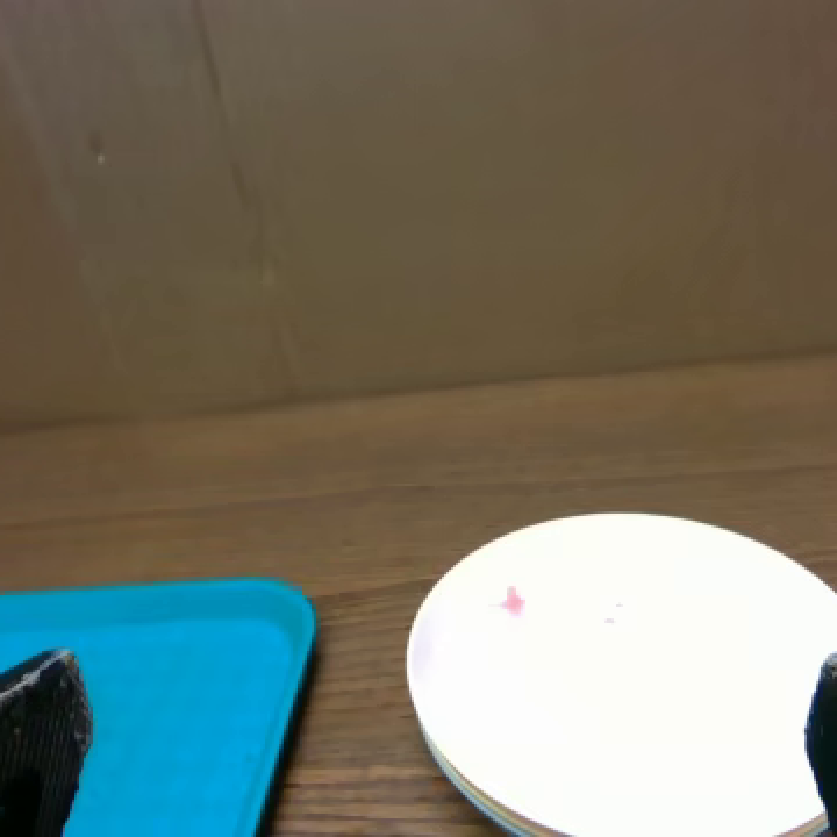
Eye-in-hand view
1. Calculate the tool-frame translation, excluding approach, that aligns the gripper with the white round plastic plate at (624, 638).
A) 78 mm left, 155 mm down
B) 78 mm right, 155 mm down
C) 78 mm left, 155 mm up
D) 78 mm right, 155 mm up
B
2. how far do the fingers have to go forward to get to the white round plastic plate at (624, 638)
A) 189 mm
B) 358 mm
A
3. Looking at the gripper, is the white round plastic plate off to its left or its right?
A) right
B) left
A
